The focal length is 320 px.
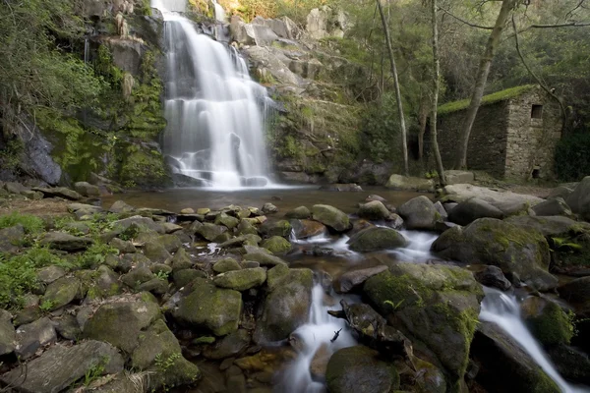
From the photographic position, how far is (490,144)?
14.6 m

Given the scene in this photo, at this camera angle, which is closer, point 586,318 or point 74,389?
point 74,389

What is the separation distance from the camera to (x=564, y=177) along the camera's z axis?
1369cm

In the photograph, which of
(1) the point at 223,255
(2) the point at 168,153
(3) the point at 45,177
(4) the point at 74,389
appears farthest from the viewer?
(2) the point at 168,153

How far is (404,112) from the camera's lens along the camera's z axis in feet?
57.2

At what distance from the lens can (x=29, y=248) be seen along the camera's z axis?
3.51 m

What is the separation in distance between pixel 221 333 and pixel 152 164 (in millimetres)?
10037

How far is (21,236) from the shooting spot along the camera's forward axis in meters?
3.63

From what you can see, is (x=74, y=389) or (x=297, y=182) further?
(x=297, y=182)

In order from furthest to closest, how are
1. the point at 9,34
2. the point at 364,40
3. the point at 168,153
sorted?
the point at 364,40
the point at 168,153
the point at 9,34

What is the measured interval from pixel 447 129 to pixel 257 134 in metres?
10.4

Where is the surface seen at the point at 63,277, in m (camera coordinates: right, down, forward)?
(-2.22, 0.78, 3.02)

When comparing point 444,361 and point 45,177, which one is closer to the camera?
point 444,361

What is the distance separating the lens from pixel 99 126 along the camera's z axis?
11.5 metres

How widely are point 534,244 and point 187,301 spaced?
15.1ft

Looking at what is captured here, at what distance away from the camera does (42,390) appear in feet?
6.59

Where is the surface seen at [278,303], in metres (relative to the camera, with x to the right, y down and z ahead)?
(-0.17, 1.13, 3.35)

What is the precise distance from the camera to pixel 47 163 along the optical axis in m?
8.93

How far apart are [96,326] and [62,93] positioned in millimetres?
7616

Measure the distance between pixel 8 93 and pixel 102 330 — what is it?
798 centimetres

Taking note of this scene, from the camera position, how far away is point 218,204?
27.6 ft

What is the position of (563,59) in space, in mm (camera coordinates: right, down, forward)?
(11913, -6076, 13969)

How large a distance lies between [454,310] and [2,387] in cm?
353
